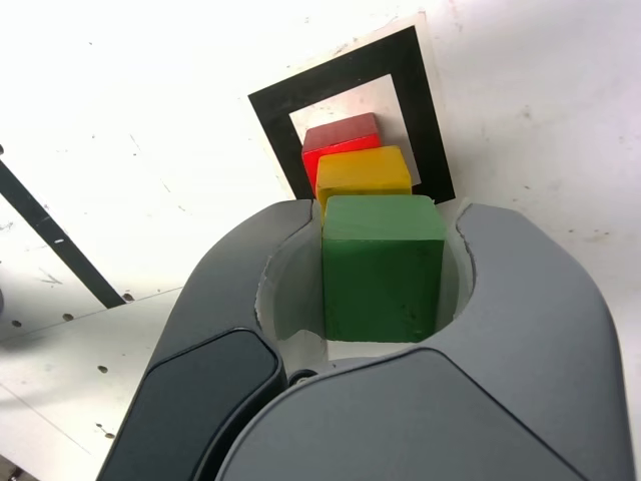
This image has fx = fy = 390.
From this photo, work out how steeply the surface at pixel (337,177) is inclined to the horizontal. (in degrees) 89
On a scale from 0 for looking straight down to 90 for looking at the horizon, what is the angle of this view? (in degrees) 33
